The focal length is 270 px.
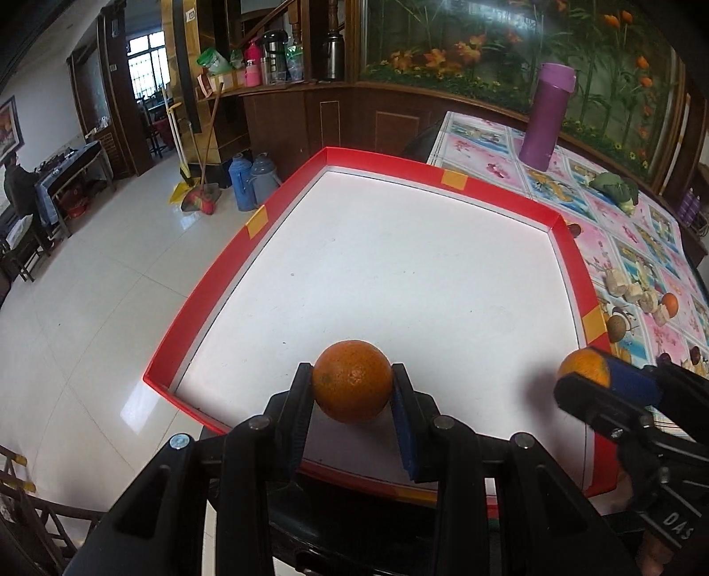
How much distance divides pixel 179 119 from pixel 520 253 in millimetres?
2269

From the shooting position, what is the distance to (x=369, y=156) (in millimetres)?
250

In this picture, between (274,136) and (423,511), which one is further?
(274,136)

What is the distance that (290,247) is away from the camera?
0.634ft

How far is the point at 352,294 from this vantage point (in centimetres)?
17.0

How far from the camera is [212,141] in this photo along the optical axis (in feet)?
5.03

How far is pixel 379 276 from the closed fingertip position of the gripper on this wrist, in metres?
0.07

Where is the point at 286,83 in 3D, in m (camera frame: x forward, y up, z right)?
(1.122, 1.184, -0.356)

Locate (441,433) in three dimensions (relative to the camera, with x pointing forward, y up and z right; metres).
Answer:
(0.072, -0.040, 0.027)

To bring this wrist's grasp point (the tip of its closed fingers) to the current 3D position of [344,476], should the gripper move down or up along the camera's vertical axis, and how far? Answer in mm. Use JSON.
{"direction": "down", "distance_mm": 38}

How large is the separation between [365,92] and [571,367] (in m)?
1.49

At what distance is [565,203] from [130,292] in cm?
184.6

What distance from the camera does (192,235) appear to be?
148.2cm

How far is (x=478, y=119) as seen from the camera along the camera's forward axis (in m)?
0.51

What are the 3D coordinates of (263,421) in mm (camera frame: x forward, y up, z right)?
(77, -38, -28)

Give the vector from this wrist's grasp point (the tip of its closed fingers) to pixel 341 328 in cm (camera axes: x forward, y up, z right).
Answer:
(2.5, 1.9, -0.5)

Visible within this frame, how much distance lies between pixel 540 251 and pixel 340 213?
0.642ft

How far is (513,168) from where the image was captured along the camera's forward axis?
1.196 feet

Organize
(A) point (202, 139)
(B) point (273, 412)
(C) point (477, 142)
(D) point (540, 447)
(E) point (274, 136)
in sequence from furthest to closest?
1. (A) point (202, 139)
2. (E) point (274, 136)
3. (C) point (477, 142)
4. (B) point (273, 412)
5. (D) point (540, 447)

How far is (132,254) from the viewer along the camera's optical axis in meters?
1.41

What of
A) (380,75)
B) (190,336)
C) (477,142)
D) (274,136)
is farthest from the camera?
(274,136)

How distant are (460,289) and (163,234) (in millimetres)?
1958

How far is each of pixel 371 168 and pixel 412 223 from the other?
88mm

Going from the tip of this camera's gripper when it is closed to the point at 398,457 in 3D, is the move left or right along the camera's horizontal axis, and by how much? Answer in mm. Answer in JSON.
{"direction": "right", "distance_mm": 23}

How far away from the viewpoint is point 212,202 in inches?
63.93

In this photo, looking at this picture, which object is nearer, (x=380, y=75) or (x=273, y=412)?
(x=273, y=412)

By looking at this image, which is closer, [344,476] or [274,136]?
[344,476]
